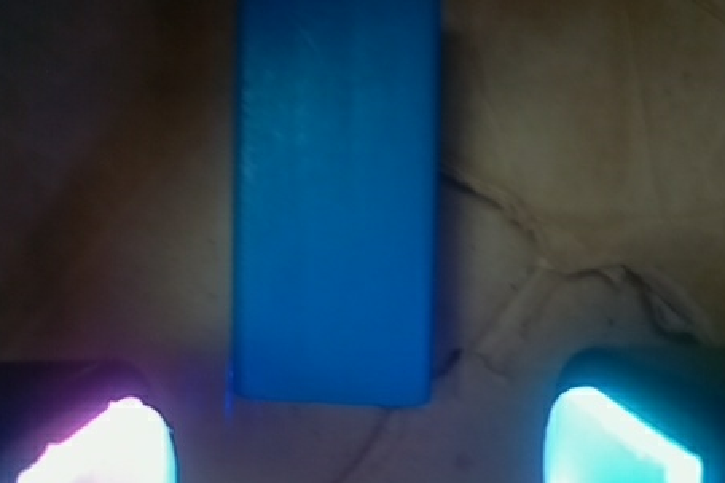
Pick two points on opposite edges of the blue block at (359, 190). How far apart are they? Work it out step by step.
True size ≈ 3.2 cm
Opposite edges: (234, 187), (435, 192)
Size in the image = √((435 - 234)² + (192 - 187)²) = 201 px
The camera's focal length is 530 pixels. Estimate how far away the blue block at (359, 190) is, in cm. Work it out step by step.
Distance = focal length × true size / size in the image = 530 × 3.2 / 201 = 8.4 cm
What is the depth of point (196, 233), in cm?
10.2
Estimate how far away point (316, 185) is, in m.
0.082
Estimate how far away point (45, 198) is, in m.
0.102
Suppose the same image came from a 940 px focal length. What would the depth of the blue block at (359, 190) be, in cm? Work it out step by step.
Distance = focal length × true size / size in the image = 940 × 3.2 / 201 = 15.0 cm
